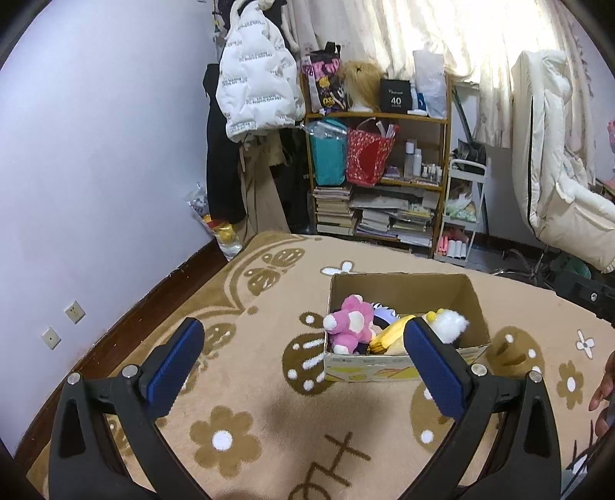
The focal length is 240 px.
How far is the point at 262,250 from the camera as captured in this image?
67.7 cm

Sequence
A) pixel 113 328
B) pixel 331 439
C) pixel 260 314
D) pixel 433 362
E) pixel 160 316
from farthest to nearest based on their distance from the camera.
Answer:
pixel 160 316, pixel 113 328, pixel 260 314, pixel 331 439, pixel 433 362

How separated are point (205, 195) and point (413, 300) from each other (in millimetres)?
1123

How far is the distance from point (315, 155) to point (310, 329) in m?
0.881

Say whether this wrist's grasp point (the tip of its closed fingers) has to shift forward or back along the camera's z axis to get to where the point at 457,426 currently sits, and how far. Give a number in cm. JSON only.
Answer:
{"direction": "back", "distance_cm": 8.8}

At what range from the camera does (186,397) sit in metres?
0.314

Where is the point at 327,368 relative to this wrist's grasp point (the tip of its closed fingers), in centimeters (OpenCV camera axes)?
(3.3, 12.8, 17.0)

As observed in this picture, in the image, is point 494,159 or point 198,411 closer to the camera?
point 198,411

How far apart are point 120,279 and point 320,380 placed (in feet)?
3.558

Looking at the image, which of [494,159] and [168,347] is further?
[494,159]

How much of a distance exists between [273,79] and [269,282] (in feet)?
2.502

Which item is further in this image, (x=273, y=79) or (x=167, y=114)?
(x=167, y=114)

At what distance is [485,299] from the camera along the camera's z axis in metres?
0.421

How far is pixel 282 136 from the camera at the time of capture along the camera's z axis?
1.157 metres

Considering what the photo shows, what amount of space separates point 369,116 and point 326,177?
366mm

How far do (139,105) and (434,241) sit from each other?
5.347 ft

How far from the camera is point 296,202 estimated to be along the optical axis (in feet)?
4.368

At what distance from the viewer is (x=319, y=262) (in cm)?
59.0

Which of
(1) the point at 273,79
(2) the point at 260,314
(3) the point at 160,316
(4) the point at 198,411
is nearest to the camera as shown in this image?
(4) the point at 198,411

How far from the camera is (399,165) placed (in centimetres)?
110.9

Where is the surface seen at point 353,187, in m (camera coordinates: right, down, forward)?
(0.256, -0.335, 1.203)

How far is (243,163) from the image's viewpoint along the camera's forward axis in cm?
106.8

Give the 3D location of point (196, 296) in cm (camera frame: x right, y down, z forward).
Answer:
(-26.6, 11.2, 53.6)

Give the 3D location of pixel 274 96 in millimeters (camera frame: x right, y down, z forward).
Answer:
(-114, -593, 766)

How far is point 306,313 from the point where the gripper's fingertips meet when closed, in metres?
0.332

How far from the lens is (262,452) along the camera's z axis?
0.242 metres

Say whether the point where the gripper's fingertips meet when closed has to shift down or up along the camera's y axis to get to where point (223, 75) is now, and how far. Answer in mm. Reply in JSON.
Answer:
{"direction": "up", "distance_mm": 722}
